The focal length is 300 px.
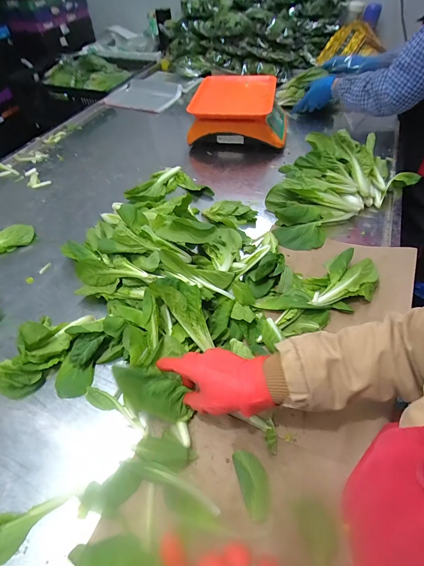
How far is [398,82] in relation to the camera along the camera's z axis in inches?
28.33

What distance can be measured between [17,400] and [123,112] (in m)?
0.95

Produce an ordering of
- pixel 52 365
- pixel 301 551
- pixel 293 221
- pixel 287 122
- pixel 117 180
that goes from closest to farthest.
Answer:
pixel 301 551
pixel 52 365
pixel 293 221
pixel 117 180
pixel 287 122

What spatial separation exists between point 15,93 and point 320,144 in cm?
138.8

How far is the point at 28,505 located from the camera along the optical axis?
0.38 metres

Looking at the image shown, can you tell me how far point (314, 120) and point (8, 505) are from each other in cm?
124.9

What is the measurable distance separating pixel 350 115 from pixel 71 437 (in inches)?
48.78

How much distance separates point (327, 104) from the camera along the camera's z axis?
3.219 feet

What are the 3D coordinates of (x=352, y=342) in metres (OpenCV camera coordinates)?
(0.164, 0.069, 0.350)

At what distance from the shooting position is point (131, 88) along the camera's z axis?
1.16 metres

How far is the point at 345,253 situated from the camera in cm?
56.3

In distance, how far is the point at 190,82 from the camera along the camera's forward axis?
3.843ft

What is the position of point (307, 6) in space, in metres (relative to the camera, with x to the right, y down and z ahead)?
(0.325, -0.943, 1.024)

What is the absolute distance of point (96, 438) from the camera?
425mm

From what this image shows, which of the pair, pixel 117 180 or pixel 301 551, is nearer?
pixel 301 551

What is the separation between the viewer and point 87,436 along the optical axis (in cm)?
42.6

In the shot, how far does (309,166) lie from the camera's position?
668 millimetres

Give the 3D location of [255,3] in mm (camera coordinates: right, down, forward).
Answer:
(163, -1044, 1120)

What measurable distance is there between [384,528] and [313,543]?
20.1 cm

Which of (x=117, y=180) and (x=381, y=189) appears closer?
(x=381, y=189)

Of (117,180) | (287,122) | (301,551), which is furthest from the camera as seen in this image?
(287,122)

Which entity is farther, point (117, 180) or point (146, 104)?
point (146, 104)

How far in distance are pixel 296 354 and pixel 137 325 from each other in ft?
0.84
